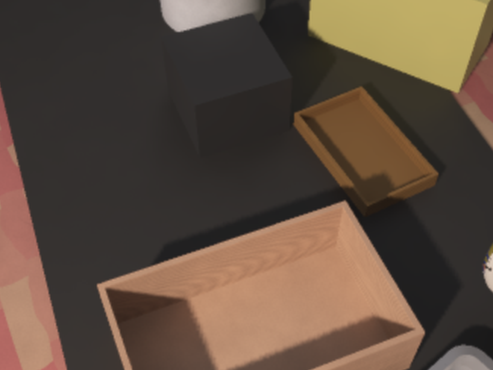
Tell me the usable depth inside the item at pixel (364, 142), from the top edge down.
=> about 0.8 centimetres
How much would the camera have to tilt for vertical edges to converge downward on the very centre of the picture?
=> about 38 deg
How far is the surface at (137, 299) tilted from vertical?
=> about 0 deg
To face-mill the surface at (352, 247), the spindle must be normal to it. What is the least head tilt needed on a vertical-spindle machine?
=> about 90 deg
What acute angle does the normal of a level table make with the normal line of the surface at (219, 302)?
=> about 0 deg
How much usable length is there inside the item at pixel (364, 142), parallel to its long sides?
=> about 7.1 centimetres
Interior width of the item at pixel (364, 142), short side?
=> about 4.2 centimetres
